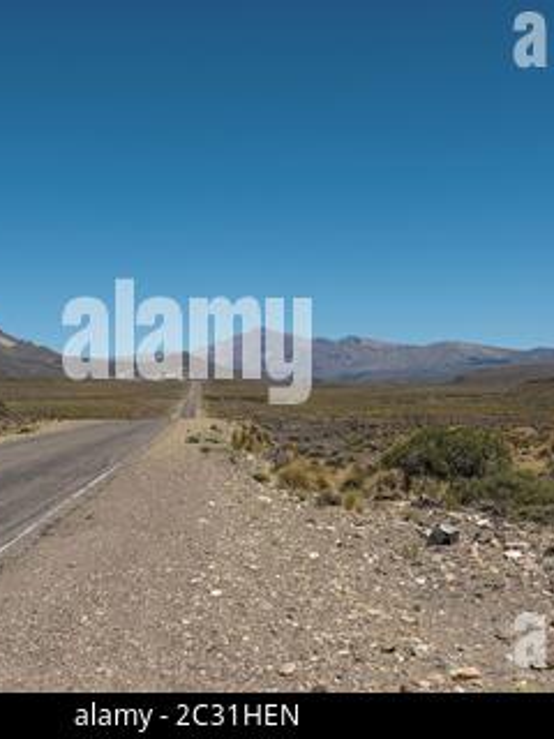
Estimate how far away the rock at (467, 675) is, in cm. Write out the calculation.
Endpoints: (449, 674), (482, 675)
True size: about 26.1 cm
Size in pixels = sqrt((482 - 449)^2 + (675 - 674)^2) = 33 px
Focal length: about 1060 px
Depth = focal length * true size / size in pixels = 1060 * 26.1 / 33 = 838.4 cm
